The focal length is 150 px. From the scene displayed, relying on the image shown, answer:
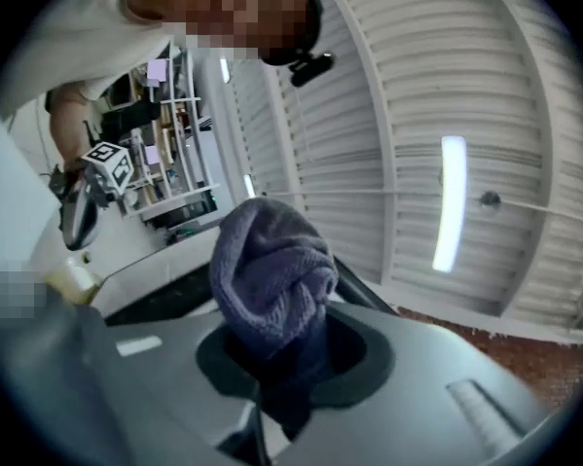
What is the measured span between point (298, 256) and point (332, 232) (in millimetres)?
2373

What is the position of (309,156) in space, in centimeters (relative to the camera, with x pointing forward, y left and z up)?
(203.9, -26.0, 116.4)

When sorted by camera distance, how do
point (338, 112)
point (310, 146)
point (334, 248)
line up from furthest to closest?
point (334, 248) → point (310, 146) → point (338, 112)

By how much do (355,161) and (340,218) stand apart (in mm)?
849

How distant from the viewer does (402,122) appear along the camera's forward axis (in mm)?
1030

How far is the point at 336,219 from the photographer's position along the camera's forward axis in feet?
7.211

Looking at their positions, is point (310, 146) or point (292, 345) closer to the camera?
point (292, 345)

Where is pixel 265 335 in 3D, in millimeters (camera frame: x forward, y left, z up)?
(66, 14, -52)

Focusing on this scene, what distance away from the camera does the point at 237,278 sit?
0.077 m

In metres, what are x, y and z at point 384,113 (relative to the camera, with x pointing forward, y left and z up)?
(1.028, -0.914, 1.180)

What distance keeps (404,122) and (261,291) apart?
1.882m

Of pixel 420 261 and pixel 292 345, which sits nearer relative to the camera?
pixel 292 345

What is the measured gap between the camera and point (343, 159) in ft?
5.588

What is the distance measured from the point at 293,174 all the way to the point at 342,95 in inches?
54.20

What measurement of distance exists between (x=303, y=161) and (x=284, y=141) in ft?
1.485

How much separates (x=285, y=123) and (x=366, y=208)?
185.7 centimetres

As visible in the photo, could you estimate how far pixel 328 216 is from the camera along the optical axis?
2280mm

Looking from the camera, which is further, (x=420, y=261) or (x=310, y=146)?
(x=310, y=146)

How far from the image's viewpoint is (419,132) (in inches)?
38.25

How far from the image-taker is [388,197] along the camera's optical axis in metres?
1.378

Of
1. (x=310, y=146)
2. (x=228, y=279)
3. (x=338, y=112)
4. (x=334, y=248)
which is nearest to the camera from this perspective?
(x=228, y=279)

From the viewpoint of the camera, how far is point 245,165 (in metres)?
3.254

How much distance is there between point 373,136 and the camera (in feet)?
4.306
